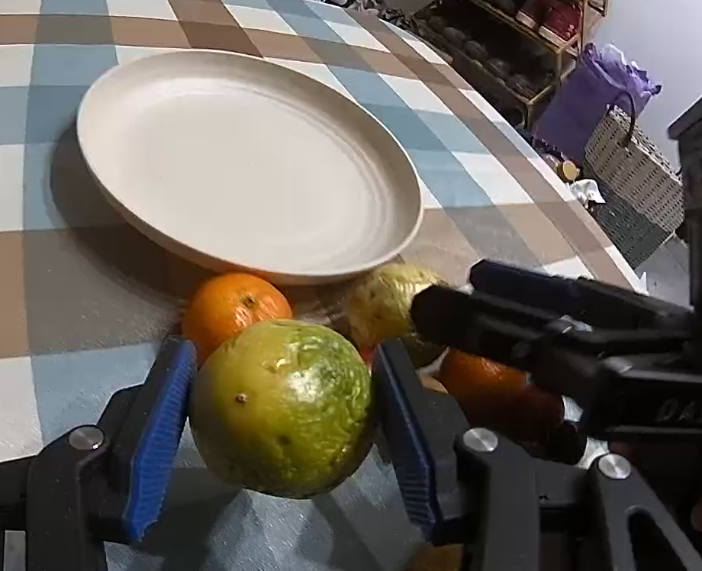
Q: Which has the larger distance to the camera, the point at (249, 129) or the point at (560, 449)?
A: Of the point at (249, 129) and the point at (560, 449), the more distant from the viewpoint is the point at (249, 129).
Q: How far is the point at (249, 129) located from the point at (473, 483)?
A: The Euclidean distance from the point at (249, 129) to the point at (473, 483) measures 261 mm.
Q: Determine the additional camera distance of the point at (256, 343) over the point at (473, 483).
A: The depth gap between the point at (473, 483) and the farther point at (256, 343) is 30 mm.
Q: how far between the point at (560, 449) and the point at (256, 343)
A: As the crow flies, the point at (560, 449) to the point at (256, 343) is 179 mm.
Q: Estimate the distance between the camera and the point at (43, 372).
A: Along the camera's viewing axis, the point at (43, 372) is 144 mm out.
